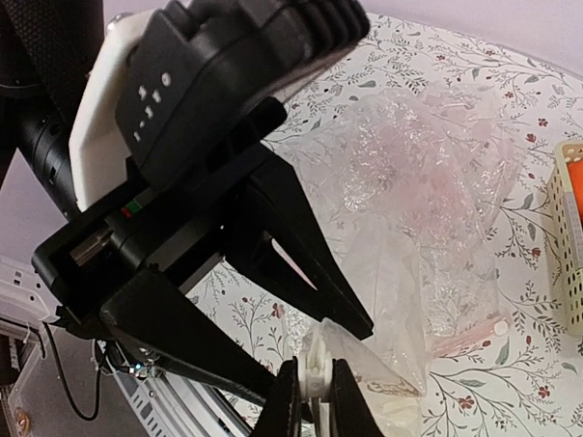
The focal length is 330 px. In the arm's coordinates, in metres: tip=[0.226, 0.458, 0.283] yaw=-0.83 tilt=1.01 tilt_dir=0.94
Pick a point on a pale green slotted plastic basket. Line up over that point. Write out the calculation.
Pale green slotted plastic basket: pixel (569, 151)
Spot straight below the gripper: (314, 372)
Error right in the image: about 0.243 m
Error up in the image: about 0.190 m
Image right, in the arm's axes = (cos(yaw), sin(yaw)) = (cos(-0.83), sin(-0.83)) = (0.675, -0.738)
Image up, in the arm's axes = (-sin(yaw), cos(yaw)) = (0.738, 0.675)
Move = error right * image right + error up * image up = 0.243 * (0.675, -0.738) + 0.190 * (0.738, 0.675) = (0.304, -0.051) m
Target = tip + move = (0.226, 0.458) + (0.304, -0.051) = (0.530, 0.407) m
Length of the move = sqrt(0.304^2 + (-0.051)^2) = 0.308 m
Lined up before moving (within 0.02 m)? 0.308 >= 0.02, so no
